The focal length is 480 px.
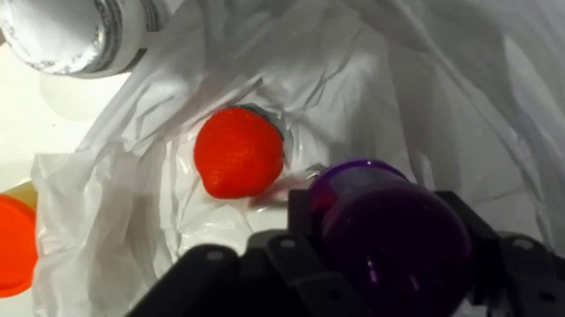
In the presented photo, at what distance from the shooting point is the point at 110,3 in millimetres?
175

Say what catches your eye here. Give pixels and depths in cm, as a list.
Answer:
- purple tub (392,255): 12.9 cm

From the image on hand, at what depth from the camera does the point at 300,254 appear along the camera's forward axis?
120mm

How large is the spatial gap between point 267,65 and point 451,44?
3.59 inches

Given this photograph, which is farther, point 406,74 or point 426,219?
point 406,74

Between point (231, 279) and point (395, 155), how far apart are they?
155 millimetres

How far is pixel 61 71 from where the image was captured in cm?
17.4

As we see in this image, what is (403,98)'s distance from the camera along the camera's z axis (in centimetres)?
24.3

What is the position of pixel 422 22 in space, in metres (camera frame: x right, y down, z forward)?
(0.068, -0.066, 0.230)

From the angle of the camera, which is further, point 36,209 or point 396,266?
point 36,209

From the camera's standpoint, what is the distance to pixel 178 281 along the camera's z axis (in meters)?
0.11

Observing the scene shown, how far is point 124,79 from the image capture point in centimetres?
25.4

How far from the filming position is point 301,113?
24.4 cm

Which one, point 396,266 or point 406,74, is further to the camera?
point 406,74

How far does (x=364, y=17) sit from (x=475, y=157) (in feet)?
0.30

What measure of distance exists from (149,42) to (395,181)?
0.13m

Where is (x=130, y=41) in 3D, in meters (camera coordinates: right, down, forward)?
(-0.061, -0.047, 0.192)

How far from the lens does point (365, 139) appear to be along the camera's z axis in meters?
0.25
